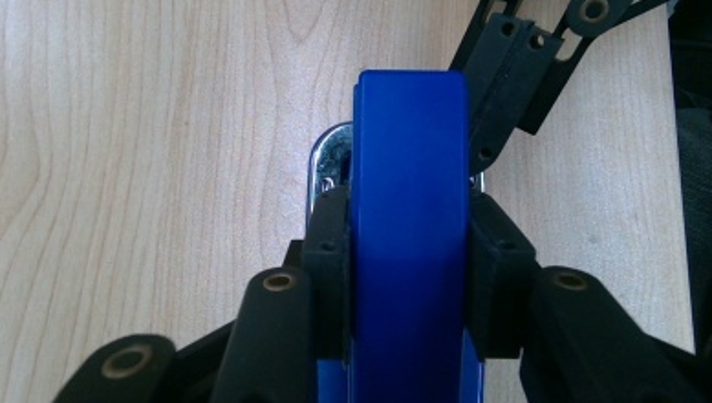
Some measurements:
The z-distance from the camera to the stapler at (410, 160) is 7.2 cm.
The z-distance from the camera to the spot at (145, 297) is 13.5 cm.
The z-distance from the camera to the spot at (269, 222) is 13.7 cm.
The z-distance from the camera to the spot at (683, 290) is 12.6 cm.
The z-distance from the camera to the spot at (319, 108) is 14.2 cm.
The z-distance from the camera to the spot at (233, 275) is 13.5 cm.
